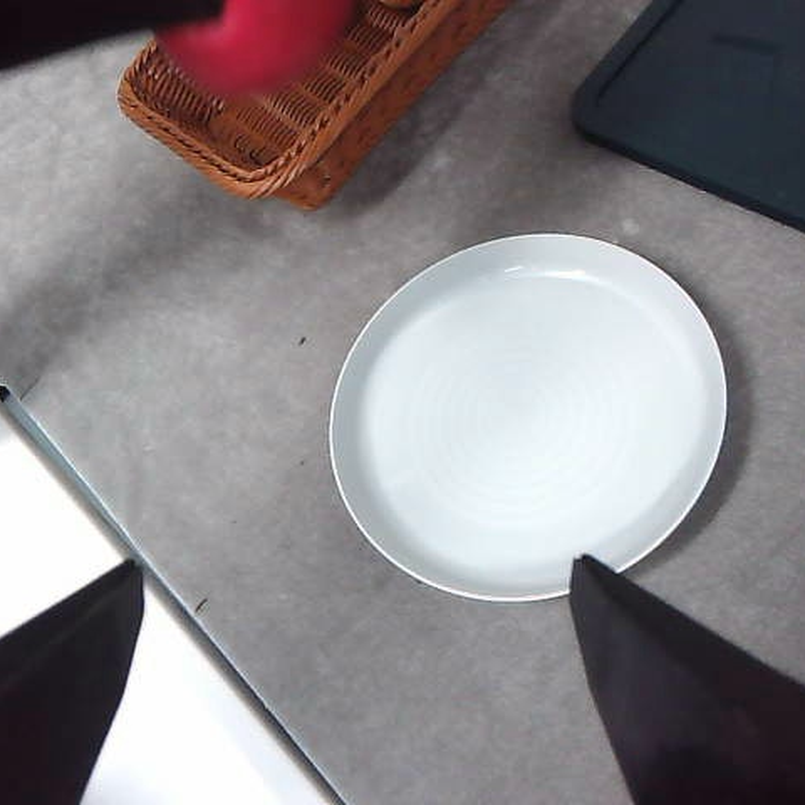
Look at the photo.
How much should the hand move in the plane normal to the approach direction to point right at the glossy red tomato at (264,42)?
Left 3.0 cm, then up 9.1 cm

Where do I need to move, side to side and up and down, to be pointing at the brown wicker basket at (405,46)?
Right 2.6 cm, then up 10.2 cm

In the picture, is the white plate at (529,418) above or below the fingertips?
Above

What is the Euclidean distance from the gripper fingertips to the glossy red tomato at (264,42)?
18.7 cm

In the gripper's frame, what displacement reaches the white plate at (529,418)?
Right 8.3 cm, then down 6.8 cm, then forward 23.2 cm

